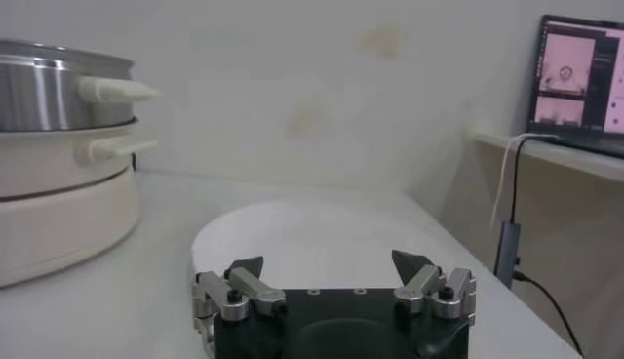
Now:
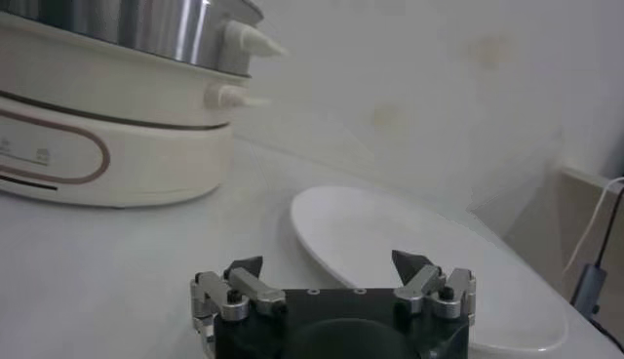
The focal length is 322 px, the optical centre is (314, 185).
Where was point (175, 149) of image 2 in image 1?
[58, 213]
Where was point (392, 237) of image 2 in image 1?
[312, 242]
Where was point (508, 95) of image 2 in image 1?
[411, 79]
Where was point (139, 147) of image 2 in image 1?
[13, 222]
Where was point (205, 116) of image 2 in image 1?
[85, 173]
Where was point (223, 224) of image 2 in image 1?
[131, 272]
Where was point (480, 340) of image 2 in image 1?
hidden
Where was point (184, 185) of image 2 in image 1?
[82, 244]
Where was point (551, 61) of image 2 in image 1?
[441, 41]
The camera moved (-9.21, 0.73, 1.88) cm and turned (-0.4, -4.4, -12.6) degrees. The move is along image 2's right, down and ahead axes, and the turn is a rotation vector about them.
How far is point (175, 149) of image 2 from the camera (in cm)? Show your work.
In image 1: (58, 213)
Lens distortion: small
Corrected for the turn = (58, 213) rotated by (0.4, 4.4, 12.6) degrees = (96, 158)
Disparity in x = 96 - 175 = -79 px
Pixels from centre = 96 - 314 = -218 px
Depth = (focal length · move right - pixels from centre · move ahead) / disparity = (322 · (-9.21) - (-218) · 1.88) / (-79) = (-2965.62 - (-409.84)) / (-79) = -2555.78 / (-79) = 32.4 cm
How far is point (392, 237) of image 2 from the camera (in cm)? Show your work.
In image 1: (312, 242)
Lens distortion: small
Corrected for the turn = (312, 242) rotated by (0.4, 4.4, 12.6) degrees = (324, 241)
Disparity in x = 324 - 392 = -68 px
Pixels from centre = 324 - 314 = 10 px
Depth = (focal length · move right - pixels from centre · move ahead) / disparity = (322 · (-9.21) - 10 · 1.88) / (-68) = (-2965.62 - 18.8) / (-68) = -2984.42 / (-68) = 43.9 cm
